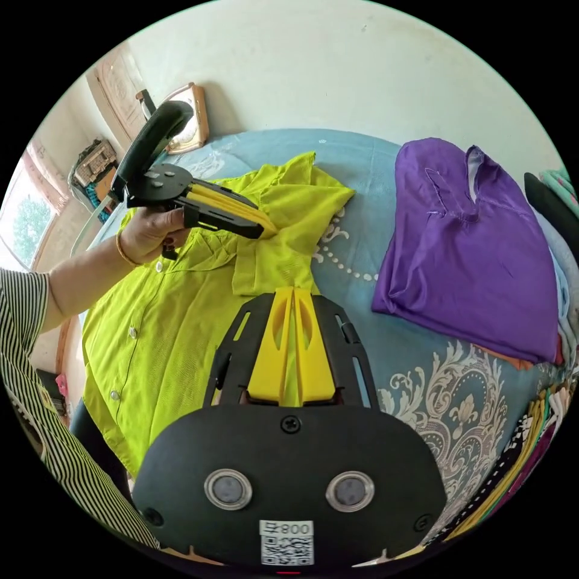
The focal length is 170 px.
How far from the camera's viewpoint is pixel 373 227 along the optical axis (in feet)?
0.862

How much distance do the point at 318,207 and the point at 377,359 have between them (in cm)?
26.0

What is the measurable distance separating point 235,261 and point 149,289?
0.213 meters

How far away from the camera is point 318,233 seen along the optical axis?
259mm

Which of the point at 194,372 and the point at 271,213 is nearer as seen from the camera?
the point at 194,372

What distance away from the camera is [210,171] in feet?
1.488

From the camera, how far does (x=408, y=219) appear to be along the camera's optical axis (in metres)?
0.205

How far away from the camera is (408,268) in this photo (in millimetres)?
172

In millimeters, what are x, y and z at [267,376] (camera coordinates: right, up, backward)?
(-10, -34, -65)

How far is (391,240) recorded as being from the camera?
226 mm

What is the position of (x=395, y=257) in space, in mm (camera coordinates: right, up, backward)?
(138, 51, -200)

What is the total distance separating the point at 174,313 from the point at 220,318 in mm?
97

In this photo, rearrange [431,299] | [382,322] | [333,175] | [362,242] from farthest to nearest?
[333,175] → [362,242] → [382,322] → [431,299]

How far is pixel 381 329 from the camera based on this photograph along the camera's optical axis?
7.96 inches

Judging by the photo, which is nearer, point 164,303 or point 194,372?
point 194,372

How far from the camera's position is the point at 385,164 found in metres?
0.328

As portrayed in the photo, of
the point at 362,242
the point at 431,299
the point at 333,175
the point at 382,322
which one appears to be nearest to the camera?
the point at 431,299

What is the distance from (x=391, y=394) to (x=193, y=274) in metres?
0.357

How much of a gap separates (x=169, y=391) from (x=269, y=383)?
25.5cm

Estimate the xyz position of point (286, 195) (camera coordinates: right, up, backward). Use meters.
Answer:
(-0.010, 0.189, -0.291)

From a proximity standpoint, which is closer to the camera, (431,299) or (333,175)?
(431,299)

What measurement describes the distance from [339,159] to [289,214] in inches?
10.47

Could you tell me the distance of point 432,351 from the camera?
0.175 m
